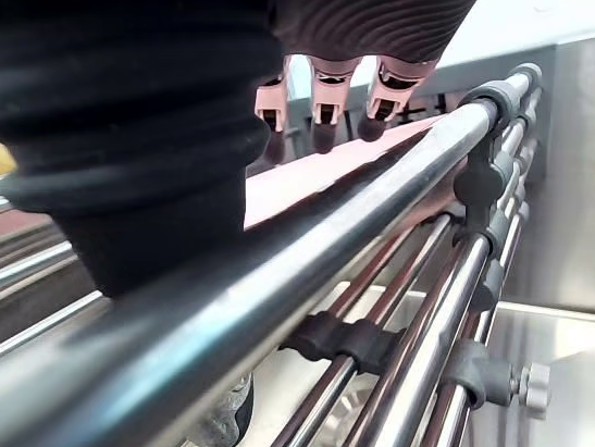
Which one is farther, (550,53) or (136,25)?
(550,53)

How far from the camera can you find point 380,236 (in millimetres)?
83

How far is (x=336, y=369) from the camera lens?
120 millimetres

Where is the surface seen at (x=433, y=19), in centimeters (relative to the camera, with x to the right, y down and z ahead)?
(3.4, -5.1, 8.4)

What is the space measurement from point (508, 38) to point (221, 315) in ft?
1.290

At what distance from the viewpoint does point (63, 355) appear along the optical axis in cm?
3.9

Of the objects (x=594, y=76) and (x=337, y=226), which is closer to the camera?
(x=337, y=226)

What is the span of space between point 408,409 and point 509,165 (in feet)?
0.532

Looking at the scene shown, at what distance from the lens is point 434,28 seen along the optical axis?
8.9cm

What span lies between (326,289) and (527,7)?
381 mm

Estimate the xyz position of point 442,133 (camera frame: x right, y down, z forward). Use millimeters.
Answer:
(54, -34, 125)

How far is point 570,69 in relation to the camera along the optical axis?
0.305 m

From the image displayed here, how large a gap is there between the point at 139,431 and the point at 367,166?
77mm

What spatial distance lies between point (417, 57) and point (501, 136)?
0.111 metres

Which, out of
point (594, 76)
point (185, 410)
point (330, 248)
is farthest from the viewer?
point (594, 76)

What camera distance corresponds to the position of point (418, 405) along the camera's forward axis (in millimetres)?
93

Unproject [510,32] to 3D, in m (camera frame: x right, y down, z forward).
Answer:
(0.201, -0.180, 0.318)

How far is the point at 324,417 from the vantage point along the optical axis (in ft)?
0.363

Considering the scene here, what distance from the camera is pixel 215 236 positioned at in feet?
0.197

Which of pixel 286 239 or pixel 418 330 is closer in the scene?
pixel 286 239

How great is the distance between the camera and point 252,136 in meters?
0.061

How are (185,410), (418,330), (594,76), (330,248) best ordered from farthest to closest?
(594,76) > (418,330) > (330,248) > (185,410)
